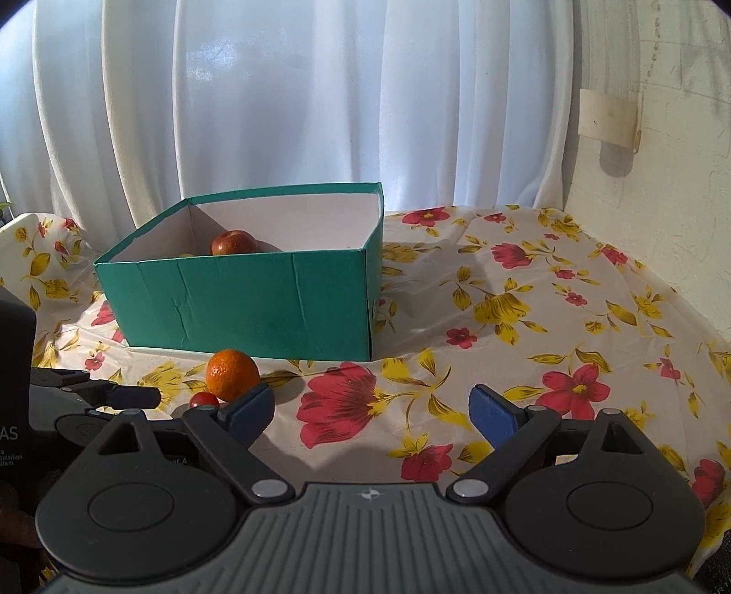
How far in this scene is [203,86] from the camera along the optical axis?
0.410 m

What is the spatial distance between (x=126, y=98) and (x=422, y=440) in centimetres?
63.8

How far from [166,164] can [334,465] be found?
0.561 metres

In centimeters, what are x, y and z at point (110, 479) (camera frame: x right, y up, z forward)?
(-5.2, -3.4, 4.7)

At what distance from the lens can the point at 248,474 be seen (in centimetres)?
5.9

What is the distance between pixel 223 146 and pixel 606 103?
24.13 inches

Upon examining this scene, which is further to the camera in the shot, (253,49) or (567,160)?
(567,160)

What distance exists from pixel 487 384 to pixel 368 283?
13.2cm

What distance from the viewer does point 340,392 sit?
275 mm

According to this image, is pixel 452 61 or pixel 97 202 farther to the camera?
pixel 97 202

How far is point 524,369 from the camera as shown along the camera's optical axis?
28.5 cm

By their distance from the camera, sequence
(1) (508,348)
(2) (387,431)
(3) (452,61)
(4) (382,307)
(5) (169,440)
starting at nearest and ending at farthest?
(5) (169,440) < (2) (387,431) < (1) (508,348) < (4) (382,307) < (3) (452,61)

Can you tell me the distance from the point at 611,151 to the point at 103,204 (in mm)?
969

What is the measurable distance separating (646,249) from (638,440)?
1.739 ft

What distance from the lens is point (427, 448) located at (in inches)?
8.85

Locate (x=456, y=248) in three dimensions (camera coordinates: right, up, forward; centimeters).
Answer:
(13.0, 8.8, 49.4)

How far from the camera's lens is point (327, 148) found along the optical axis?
52.9 centimetres

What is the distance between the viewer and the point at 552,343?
0.312m

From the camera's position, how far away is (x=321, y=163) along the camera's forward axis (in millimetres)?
544

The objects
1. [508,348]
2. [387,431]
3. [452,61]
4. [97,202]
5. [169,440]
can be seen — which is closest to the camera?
[169,440]

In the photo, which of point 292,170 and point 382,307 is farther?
point 292,170

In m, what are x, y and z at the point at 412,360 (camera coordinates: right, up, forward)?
(0.039, -0.047, 0.300)

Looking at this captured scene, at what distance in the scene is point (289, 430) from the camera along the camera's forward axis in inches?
9.58
